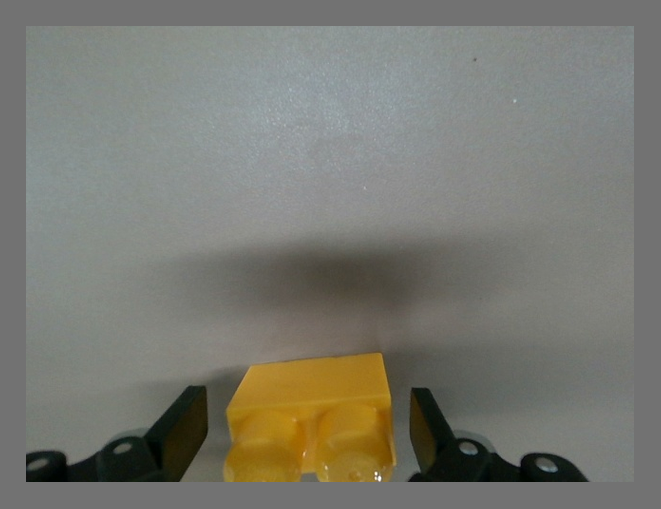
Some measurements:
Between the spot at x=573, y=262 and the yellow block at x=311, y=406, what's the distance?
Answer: 0.129 meters
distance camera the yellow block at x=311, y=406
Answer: 0.134 meters
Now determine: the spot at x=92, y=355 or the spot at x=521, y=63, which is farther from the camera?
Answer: the spot at x=92, y=355
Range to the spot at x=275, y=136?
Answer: 0.155 meters
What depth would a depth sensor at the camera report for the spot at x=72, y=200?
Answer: 0.161 meters
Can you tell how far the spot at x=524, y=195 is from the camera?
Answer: 0.157 meters
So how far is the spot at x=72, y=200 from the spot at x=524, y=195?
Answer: 0.198 meters
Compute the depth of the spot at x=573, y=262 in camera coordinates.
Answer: 0.162 meters
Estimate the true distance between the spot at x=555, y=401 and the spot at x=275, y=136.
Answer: 0.178 meters
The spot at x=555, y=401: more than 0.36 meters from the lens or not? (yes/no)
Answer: no
